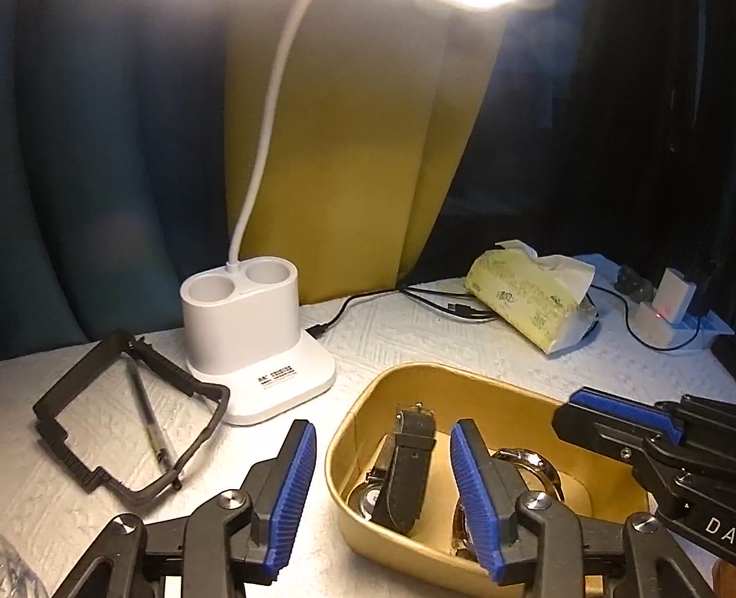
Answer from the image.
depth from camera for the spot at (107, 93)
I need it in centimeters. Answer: 19.0
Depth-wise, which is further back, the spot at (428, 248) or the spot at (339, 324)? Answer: spot at (428, 248)
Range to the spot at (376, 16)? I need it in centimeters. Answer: 22.5
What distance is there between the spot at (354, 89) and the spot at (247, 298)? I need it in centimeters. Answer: 17.7
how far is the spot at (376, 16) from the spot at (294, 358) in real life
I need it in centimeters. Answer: 27.1
